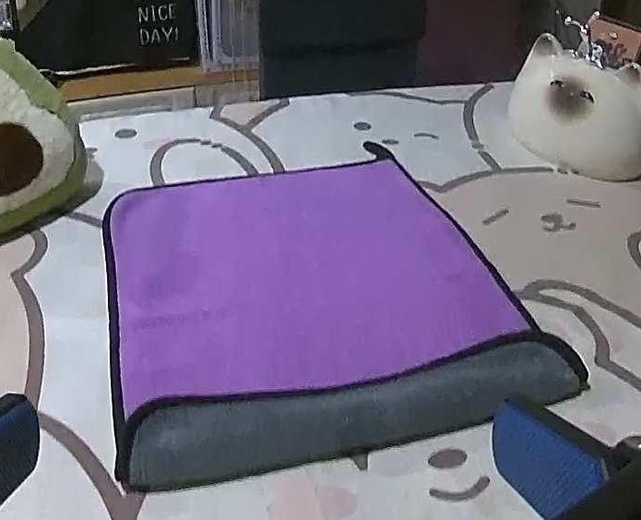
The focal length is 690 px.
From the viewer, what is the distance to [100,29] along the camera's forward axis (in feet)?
6.990

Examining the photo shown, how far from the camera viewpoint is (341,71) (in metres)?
1.465

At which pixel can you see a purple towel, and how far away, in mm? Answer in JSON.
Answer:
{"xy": [294, 277], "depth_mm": 522}

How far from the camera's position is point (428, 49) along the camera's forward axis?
2140mm

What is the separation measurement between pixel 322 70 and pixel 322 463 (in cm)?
118.2

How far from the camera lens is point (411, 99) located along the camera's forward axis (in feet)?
2.702

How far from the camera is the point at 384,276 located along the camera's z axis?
1.728 feet

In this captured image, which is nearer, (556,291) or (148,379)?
(148,379)

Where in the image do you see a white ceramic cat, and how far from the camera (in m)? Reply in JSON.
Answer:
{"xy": [587, 120], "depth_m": 0.652}

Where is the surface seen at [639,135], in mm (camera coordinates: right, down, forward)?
(329, -125, 646)

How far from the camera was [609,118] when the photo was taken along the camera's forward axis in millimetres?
641

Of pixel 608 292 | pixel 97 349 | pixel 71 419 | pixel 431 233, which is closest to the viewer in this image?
pixel 71 419

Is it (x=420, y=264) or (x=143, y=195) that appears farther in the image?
(x=143, y=195)

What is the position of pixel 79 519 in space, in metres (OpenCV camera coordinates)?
(-0.130, 0.144, 0.344)

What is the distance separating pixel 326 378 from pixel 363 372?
2.5cm

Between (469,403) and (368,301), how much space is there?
12.1 centimetres

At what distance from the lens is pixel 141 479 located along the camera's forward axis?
0.359 m

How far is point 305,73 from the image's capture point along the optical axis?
1438 mm

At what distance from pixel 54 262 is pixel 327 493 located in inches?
12.01
